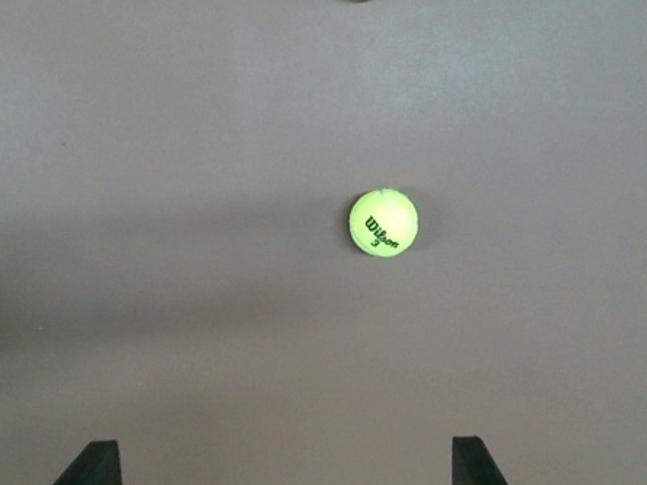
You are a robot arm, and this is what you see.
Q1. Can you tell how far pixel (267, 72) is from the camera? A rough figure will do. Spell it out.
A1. Five hundred seventy-one millimetres

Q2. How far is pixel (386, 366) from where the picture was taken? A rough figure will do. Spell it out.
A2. Six hundred thirty-eight millimetres

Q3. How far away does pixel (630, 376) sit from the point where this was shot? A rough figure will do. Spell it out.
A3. Six hundred thirty-six millimetres

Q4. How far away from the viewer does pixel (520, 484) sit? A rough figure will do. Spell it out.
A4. Six hundred sixty-seven millimetres

